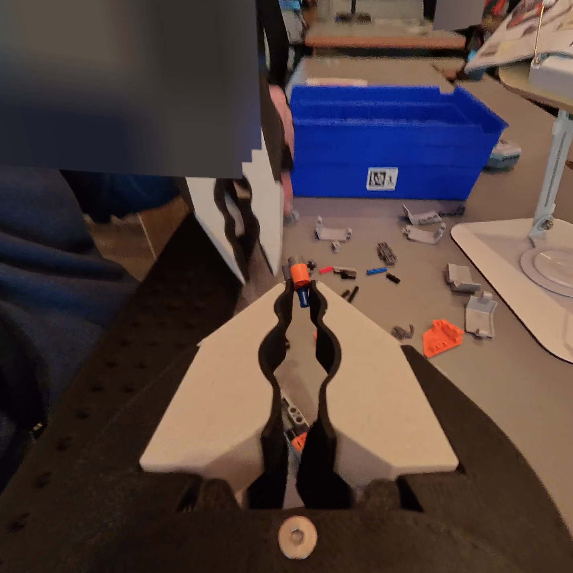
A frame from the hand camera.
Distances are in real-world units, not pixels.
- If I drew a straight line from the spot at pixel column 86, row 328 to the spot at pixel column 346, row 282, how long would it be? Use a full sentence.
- Measured point to point, the spot at pixel column 86, row 328 and the spot at pixel column 346, row 282 are 24.6 centimeters apart.
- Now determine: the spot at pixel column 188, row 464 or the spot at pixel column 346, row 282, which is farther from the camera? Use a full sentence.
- Between the spot at pixel column 188, row 464 and the spot at pixel column 346, row 282, the greater distance from the camera belongs to the spot at pixel column 346, row 282.
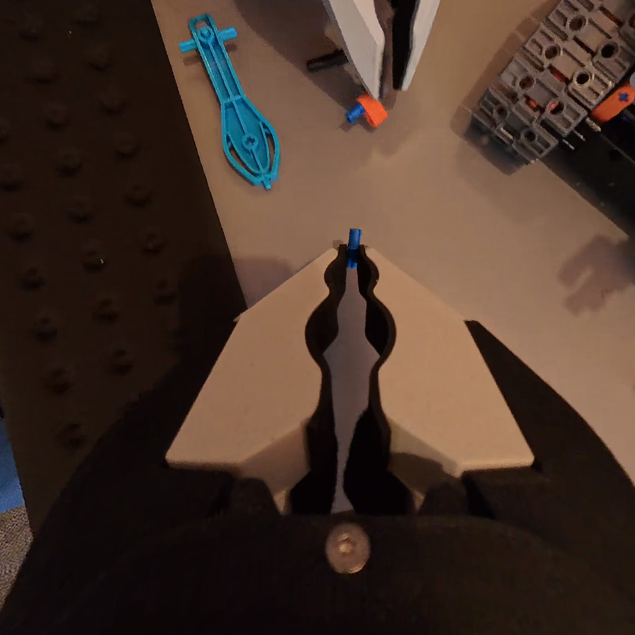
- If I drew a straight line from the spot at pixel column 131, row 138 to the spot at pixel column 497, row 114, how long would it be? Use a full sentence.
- Measured point to point, the spot at pixel column 131, row 138 and the spot at pixel column 497, row 114 are 16.1 centimeters apart.
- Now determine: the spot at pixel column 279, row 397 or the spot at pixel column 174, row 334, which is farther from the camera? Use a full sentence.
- Between the spot at pixel column 279, row 397 and the spot at pixel column 174, row 334, the greater distance from the camera belongs to the spot at pixel column 174, row 334.
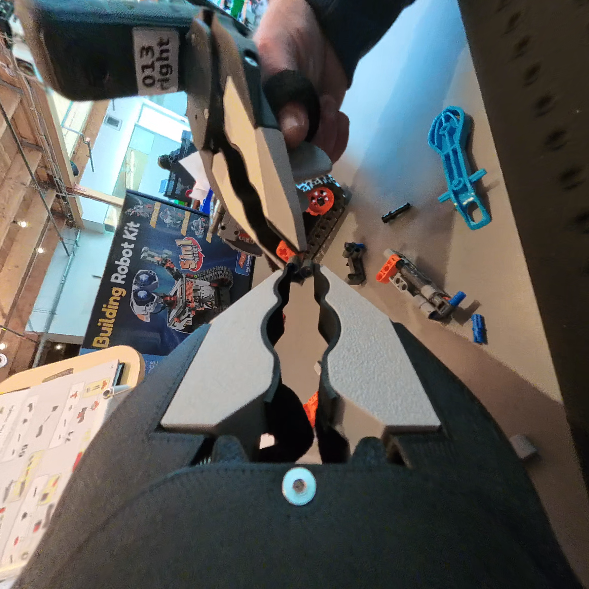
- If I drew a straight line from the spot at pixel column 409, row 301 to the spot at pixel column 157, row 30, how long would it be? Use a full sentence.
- Measured point to point, the spot at pixel column 409, row 301 and the spot at pixel column 157, row 30 are 23.4 centimeters apart.
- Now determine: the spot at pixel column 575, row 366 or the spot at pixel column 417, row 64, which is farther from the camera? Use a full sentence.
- Between the spot at pixel column 575, row 366 and the spot at pixel column 417, row 64, the greater distance from the camera belongs to the spot at pixel column 417, row 64.
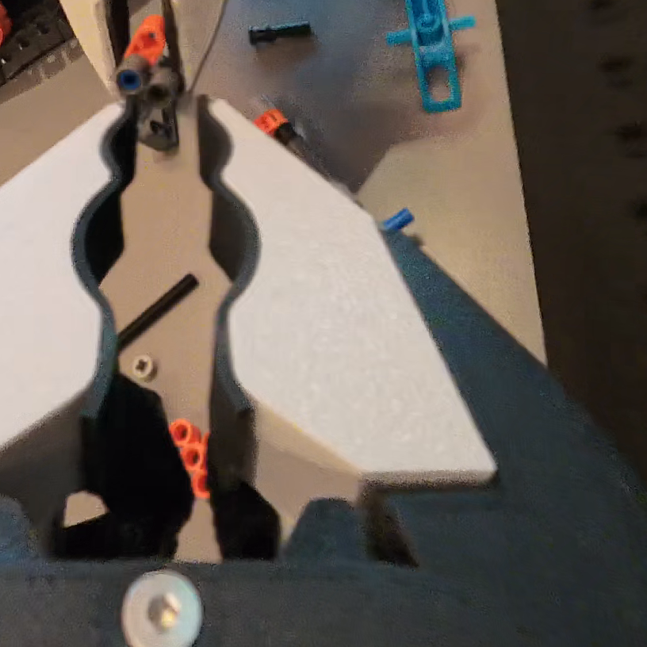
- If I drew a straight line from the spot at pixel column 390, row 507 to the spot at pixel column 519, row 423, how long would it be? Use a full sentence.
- Measured point to point, the spot at pixel column 390, row 507 and the spot at pixel column 519, row 423 are 1.8 centimeters apart.
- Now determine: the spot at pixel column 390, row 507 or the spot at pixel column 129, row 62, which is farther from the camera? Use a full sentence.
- Between the spot at pixel column 390, row 507 and the spot at pixel column 129, row 62, the greater distance from the camera belongs to the spot at pixel column 129, row 62.
